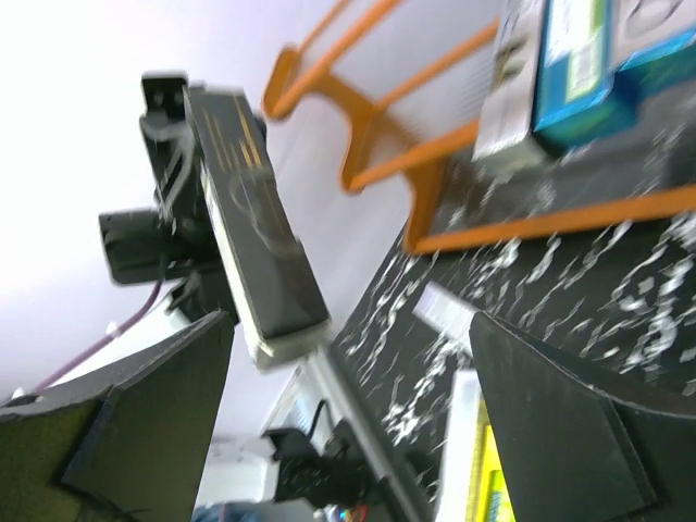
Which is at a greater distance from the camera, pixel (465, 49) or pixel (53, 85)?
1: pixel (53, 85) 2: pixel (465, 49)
1
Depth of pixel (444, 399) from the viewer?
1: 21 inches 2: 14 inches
1
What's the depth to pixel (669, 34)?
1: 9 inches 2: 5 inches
1
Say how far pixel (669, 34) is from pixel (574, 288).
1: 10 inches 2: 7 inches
1
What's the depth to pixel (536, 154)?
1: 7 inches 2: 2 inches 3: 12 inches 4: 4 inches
3
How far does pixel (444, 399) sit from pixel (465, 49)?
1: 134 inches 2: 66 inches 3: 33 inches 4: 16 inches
4
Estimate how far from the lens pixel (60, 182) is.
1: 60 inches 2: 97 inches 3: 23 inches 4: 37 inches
3
